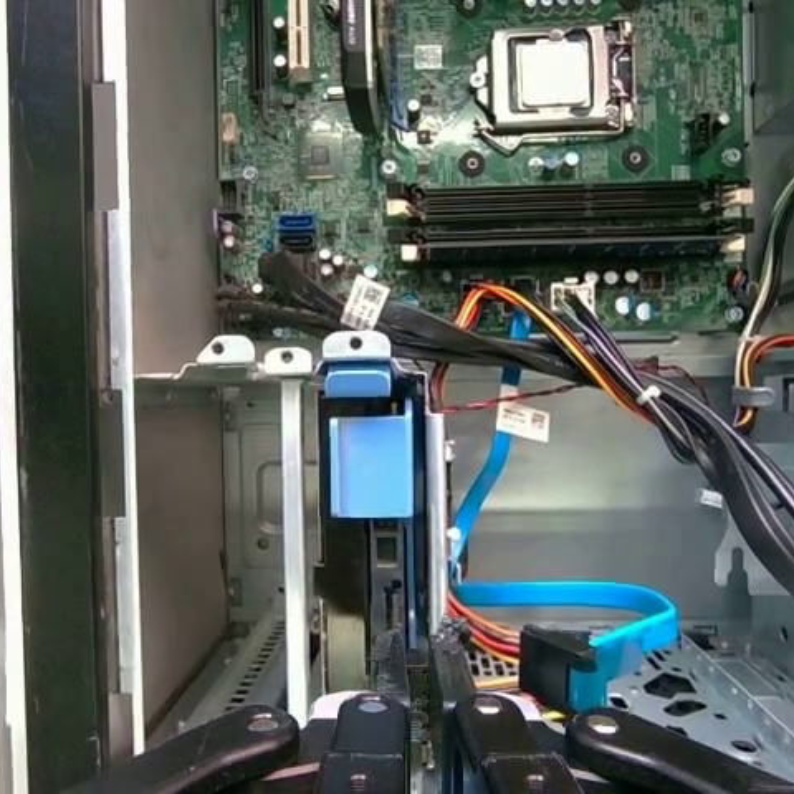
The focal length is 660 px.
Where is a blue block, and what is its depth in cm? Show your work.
Pixel: (371, 447)
Opposite edges: (370, 417), (373, 518)
Apparent size = sqrt((373 - 370)^2 + (518 - 417)^2) = 101 px
True size ≈ 2.6 cm
Depth = focal length * true size / apparent size = 660 * 2.6 / 101 = 17.0 cm
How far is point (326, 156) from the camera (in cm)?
30.8
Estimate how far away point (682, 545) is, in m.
0.32
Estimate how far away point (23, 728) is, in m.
0.16
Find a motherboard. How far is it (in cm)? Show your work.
Pixel: (430, 148)
Opposite edges: (220, 166), (745, 166)
Apparent size = 745 - 220 = 525 px
True size ≈ 24.3 cm
Depth = focal length * true size / apparent size = 660 * 24.3 / 525 = 30.5 cm
